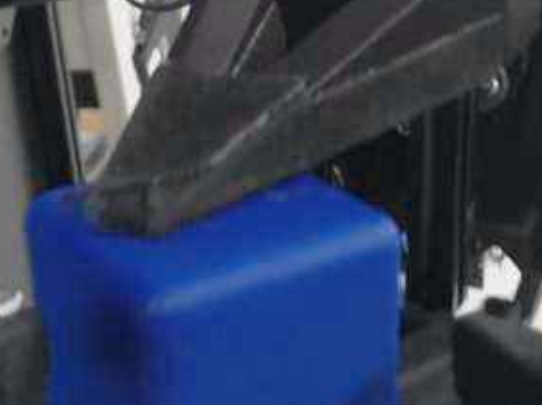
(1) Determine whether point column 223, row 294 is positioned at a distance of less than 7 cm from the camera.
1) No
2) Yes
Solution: 1
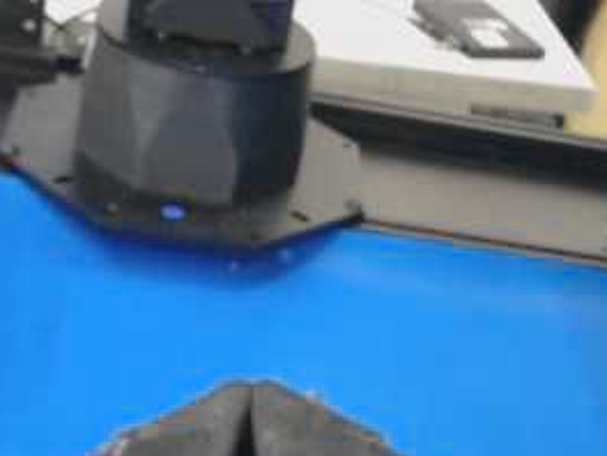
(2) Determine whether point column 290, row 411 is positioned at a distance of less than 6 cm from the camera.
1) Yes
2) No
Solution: 2
